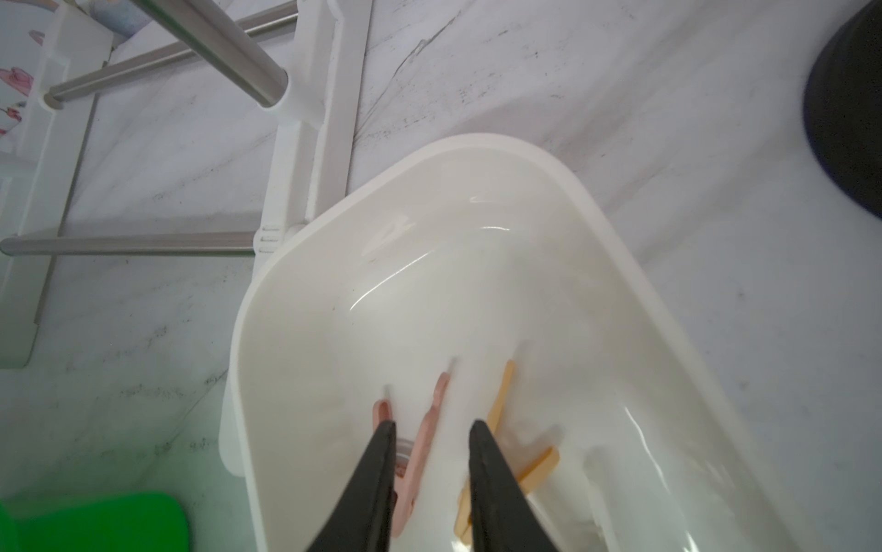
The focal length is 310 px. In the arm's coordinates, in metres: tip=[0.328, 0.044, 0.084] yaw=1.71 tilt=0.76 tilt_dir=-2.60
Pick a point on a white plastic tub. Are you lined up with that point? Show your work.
White plastic tub: at (405, 267)
Spot straight below the gripper: (478, 401)
Gap right in the picture ≈ -0.038 m
Gap up in the picture ≈ 0.067 m
Picture right, in the arm's axes = (cos(yaw), sin(yaw)) = (cos(1.71), sin(1.71)) = (-0.139, 0.990)
Picture up, in the arm's axes = (-sin(yaw), cos(yaw)) = (-0.990, -0.139)
Move = gap right * picture right + gap up * picture up = -0.038 * (-0.139, 0.990) + 0.067 * (-0.990, -0.139) = (-0.061, -0.047) m
New position = tip + move = (0.328, 0.044) + (-0.061, -0.047) = (0.267, -0.003) m
Length of the move = sqrt((-0.061)^2 + (-0.047)^2) = 0.077 m
Lined up (within 0.02 m)? 0.077 >= 0.02, so no
